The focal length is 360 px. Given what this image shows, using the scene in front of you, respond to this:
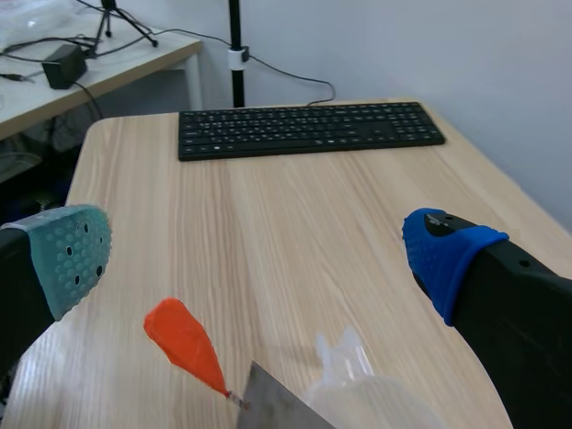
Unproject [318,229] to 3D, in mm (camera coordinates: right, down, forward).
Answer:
(38, 17, 422)

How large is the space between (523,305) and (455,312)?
2.6 centimetres

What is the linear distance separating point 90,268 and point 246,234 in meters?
0.312

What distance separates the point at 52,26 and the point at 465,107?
0.963m

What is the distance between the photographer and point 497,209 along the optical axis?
46.1cm

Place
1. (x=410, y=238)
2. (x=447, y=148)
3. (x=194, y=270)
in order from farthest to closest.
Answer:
(x=447, y=148), (x=194, y=270), (x=410, y=238)

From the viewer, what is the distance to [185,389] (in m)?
0.287

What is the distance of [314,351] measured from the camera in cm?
31.4

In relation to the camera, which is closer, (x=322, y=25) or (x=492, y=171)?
(x=492, y=171)

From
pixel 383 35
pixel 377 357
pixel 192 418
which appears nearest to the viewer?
pixel 192 418

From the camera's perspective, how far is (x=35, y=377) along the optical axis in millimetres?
289

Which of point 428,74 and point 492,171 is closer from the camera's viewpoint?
point 492,171

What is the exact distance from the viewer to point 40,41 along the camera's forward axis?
2.724 ft

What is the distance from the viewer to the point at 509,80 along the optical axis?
0.594 metres

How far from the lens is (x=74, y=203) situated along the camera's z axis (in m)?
0.436

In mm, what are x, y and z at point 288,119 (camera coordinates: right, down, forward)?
(4, -151, 574)

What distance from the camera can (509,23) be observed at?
551 millimetres

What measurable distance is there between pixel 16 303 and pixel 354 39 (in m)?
0.727

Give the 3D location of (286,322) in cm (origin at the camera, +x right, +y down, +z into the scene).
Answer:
(0.0, 10.0, 33.3)

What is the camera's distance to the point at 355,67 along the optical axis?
0.713 metres

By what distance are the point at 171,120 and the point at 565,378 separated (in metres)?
0.602

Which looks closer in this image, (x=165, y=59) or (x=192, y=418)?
(x=192, y=418)

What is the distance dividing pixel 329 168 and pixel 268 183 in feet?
0.308
